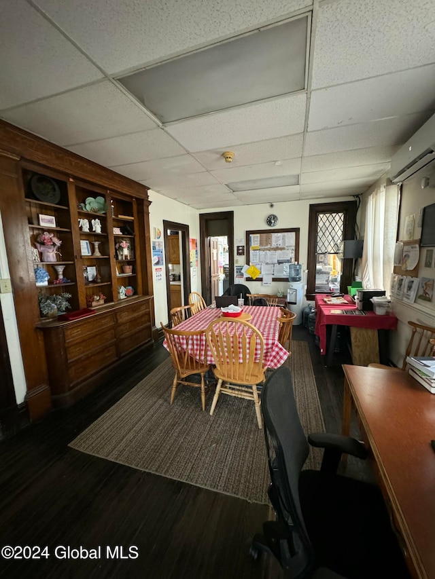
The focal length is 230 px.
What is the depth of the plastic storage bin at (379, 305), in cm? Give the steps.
Endpoints: (371, 301), (390, 301)
Actual size ≈ 22.4 cm
Size in pixels = 390 - 371 = 19 px
Distance from the camera = focal length · actual size / size in pixels = 230 · 22.4 / 19 = 271.2 cm
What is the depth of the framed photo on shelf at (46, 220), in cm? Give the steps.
Endpoints: (38, 220), (55, 220)
Actual size ≈ 17.5 cm
Size in pixels = 55 - 38 = 17 px
Distance from the camera = focal length · actual size / size in pixels = 230 · 17.5 / 17 = 236.8 cm
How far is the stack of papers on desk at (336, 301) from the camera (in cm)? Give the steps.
Endpoints: (324, 301), (347, 300)
Actual size ≈ 34.4 cm
Size in pixels = √((347 - 324)² + (301 - 300)²) = 23 px
Distance from the camera = focal length · actual size / size in pixels = 230 · 34.4 / 23 = 344.0 cm
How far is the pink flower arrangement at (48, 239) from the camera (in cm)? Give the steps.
Endpoints: (36, 237), (61, 241)
Actual size ≈ 26.0 cm
Size in pixels = √((61 - 36)² + (241 - 237)²) = 25 px
Distance from the camera = focal length · actual size / size in pixels = 230 · 26.0 / 25 = 239.2 cm
